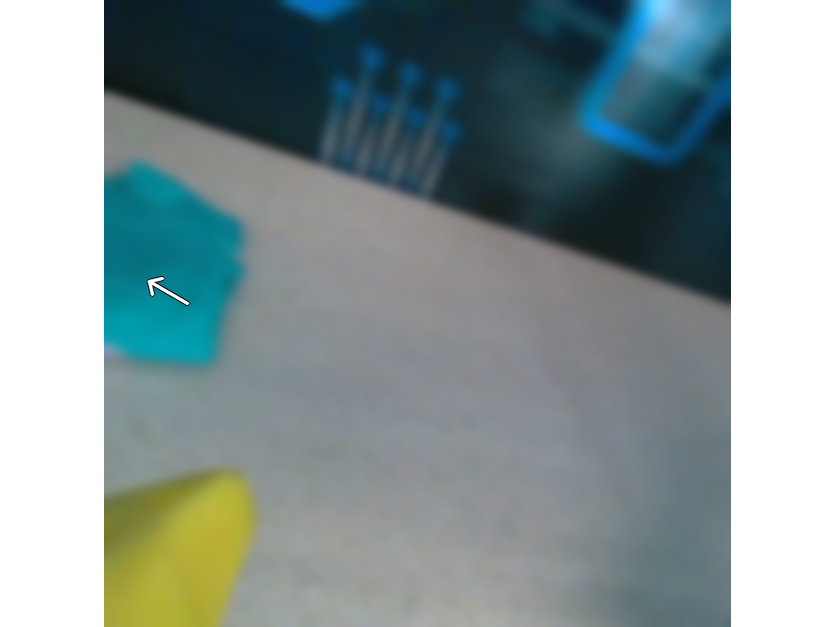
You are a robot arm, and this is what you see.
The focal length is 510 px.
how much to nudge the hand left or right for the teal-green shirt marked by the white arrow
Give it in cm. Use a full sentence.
In the left-right direction, the teal-green shirt marked by the white arrow is displaced from the claw by 22.2 cm to the left.
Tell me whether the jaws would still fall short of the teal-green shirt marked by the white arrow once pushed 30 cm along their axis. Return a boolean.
false
